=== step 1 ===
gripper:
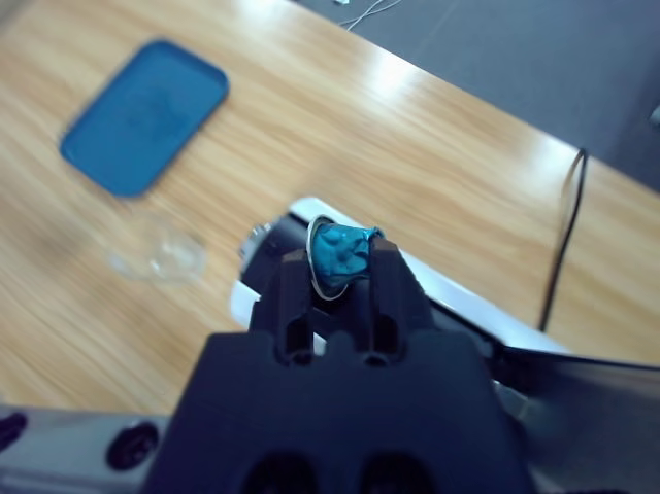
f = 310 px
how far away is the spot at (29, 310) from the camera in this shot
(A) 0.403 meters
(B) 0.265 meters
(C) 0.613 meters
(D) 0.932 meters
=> (A)
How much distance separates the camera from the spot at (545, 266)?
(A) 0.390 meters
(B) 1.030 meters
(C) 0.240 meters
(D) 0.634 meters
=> (A)
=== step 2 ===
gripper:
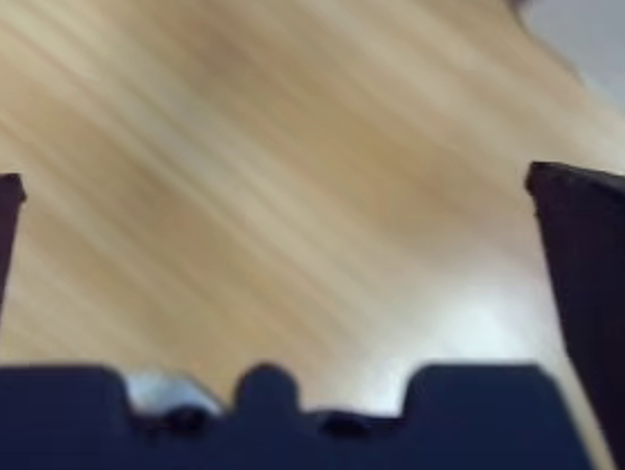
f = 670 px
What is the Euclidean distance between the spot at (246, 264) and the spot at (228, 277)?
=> 0.014 meters.
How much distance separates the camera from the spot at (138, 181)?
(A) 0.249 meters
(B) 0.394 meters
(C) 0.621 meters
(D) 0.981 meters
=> (B)
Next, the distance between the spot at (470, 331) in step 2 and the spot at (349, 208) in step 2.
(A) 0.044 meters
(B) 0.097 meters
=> (B)
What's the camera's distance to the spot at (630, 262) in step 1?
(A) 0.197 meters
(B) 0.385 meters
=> (B)
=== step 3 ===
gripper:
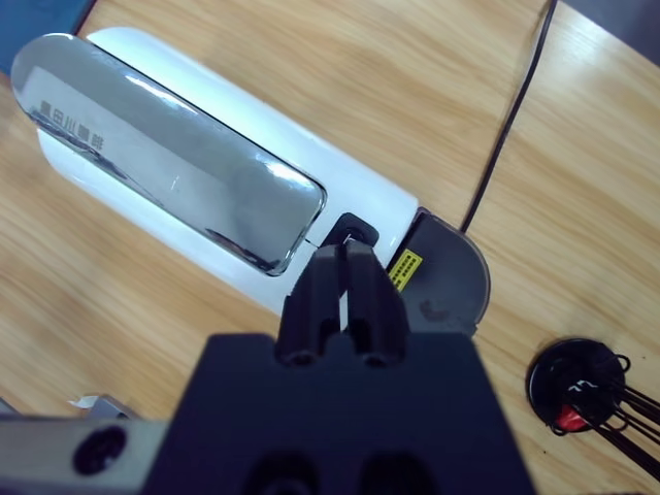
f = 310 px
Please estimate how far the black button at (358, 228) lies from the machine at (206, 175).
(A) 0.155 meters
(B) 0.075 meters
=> (B)
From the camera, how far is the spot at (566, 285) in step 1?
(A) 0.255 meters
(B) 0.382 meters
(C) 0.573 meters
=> (B)
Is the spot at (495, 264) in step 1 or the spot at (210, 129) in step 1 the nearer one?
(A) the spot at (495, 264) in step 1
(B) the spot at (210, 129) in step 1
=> (A)
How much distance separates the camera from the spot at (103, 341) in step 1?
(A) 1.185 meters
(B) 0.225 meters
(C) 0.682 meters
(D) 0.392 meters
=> (D)
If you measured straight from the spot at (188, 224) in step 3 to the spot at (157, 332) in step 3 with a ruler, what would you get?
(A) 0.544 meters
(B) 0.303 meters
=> (B)
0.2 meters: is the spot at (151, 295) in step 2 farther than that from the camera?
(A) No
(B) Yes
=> (B)
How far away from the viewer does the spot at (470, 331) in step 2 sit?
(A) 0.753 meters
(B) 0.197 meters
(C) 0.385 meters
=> (C)
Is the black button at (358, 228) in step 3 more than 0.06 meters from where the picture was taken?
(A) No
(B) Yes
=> (B)
